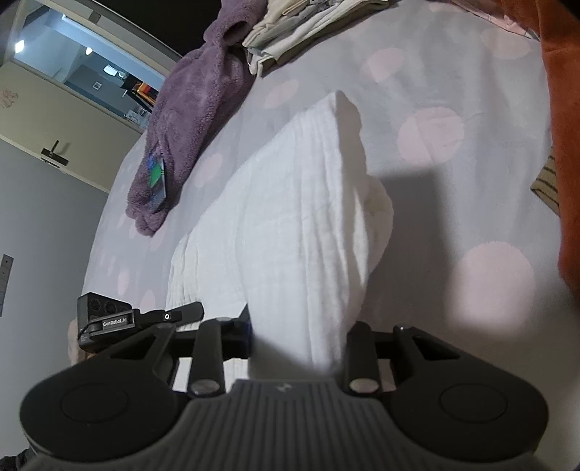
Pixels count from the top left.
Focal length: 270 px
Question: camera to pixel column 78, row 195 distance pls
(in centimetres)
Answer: About 165 centimetres.

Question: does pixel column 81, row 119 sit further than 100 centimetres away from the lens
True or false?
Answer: True.

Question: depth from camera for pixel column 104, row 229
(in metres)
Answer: About 0.95 metres.

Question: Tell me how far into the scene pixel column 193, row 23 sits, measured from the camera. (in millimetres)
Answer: About 1344 millimetres.

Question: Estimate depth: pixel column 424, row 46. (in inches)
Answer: About 10 inches.

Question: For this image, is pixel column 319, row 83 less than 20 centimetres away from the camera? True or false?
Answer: False.

